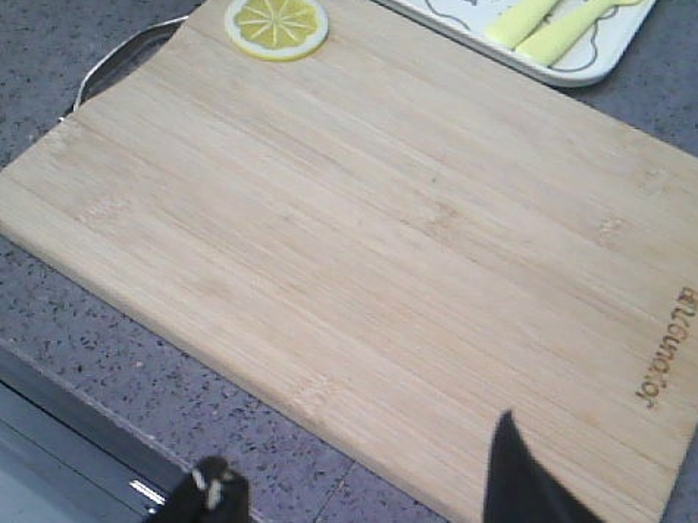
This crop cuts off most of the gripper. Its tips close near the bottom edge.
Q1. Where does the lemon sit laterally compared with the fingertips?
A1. left by 1.8in

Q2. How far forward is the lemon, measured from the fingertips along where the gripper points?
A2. about 13.3in

